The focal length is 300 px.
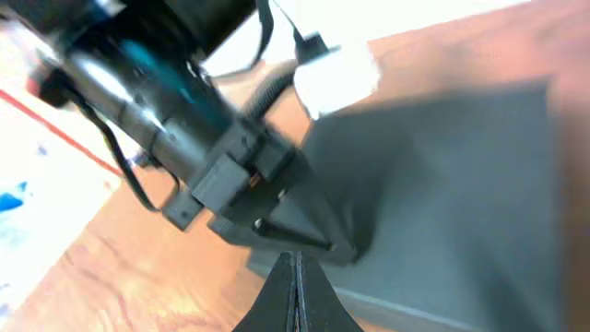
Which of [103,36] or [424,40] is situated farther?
[424,40]

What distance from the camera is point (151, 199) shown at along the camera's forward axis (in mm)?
619

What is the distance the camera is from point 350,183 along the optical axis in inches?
9.60

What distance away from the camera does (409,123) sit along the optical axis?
0.248 m

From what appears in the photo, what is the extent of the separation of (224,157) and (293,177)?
0.043 m

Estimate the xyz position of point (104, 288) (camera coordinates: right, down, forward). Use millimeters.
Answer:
(-321, 211, 506)

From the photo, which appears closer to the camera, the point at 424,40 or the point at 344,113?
the point at 344,113

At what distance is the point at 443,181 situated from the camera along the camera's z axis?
0.198m

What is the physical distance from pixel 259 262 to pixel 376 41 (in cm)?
45.7

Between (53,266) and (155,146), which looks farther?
(53,266)

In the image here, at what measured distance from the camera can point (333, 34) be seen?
626 millimetres

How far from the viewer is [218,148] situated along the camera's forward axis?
13.8 cm

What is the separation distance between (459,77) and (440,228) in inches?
10.71

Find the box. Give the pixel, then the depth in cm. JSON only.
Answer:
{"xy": [452, 184], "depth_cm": 19.3}

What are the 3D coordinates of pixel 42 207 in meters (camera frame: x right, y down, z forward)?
(-0.735, 0.125, 0.873)

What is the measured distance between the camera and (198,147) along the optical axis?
155 mm

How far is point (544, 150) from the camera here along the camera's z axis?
0.571 feet
